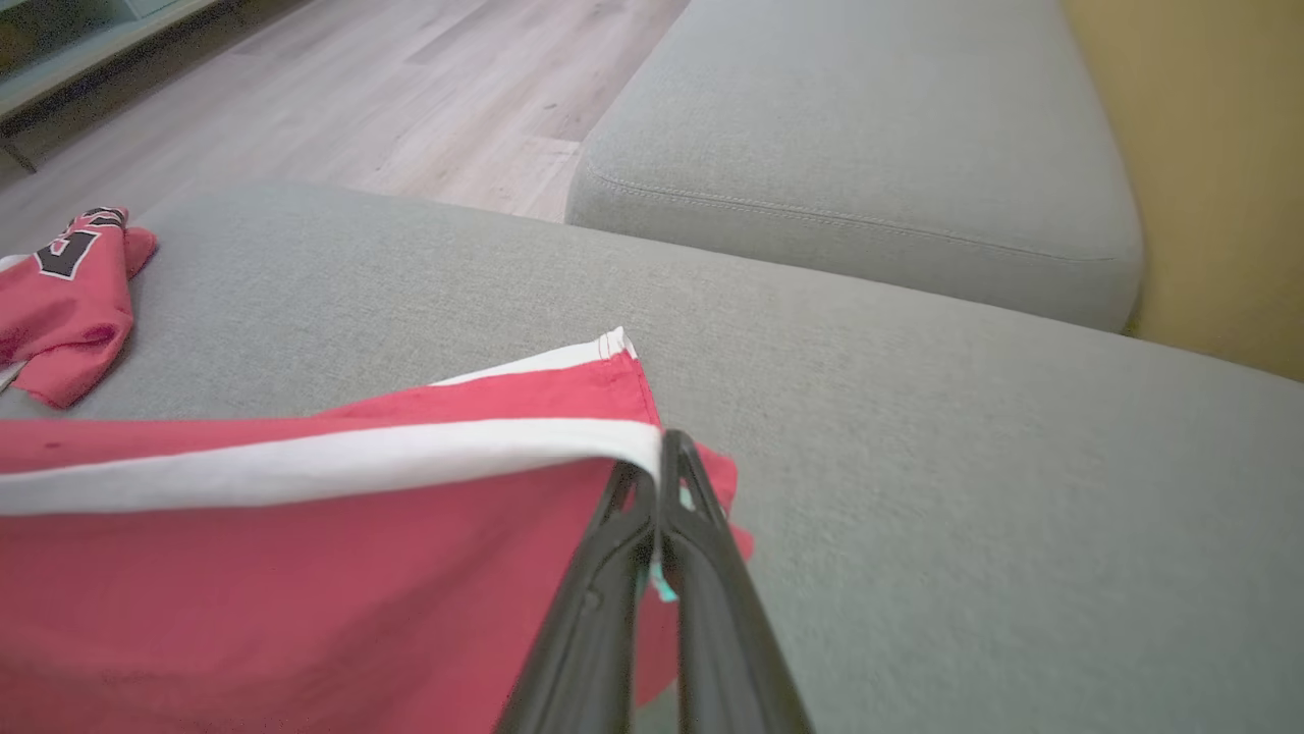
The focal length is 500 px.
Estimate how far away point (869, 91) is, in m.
0.50
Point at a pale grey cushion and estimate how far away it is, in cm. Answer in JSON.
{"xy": [867, 139], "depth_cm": 46.4}
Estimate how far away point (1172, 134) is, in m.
0.45
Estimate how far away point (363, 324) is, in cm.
33.1
